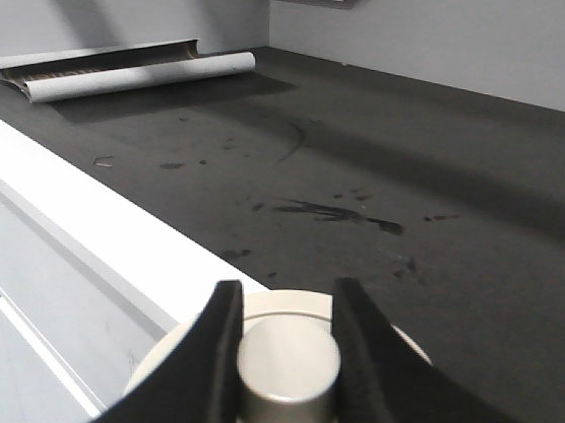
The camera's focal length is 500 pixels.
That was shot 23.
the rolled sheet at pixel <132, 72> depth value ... 820 millimeters
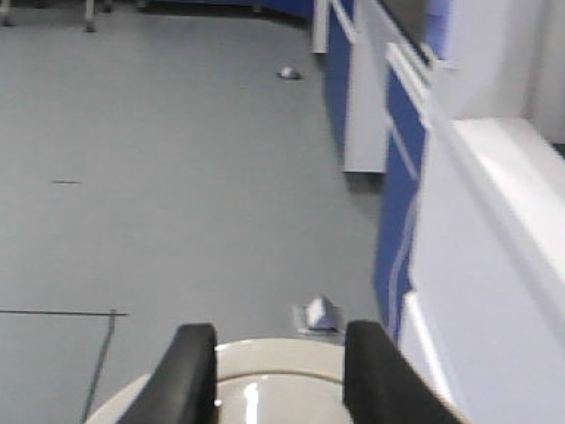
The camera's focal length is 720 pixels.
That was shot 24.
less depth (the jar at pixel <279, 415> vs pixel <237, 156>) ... The jar at pixel <279, 415>
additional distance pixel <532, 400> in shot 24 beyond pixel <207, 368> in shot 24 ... 360 millimeters
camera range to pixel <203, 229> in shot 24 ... 2076 millimeters
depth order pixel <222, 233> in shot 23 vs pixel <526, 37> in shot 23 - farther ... Pixel <526, 37> in shot 23
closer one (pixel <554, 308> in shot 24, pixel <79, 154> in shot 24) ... Pixel <554, 308> in shot 24
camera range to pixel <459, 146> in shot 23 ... 680 millimeters
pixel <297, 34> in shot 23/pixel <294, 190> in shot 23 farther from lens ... Pixel <297, 34> in shot 23
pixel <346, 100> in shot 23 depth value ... 860 millimeters
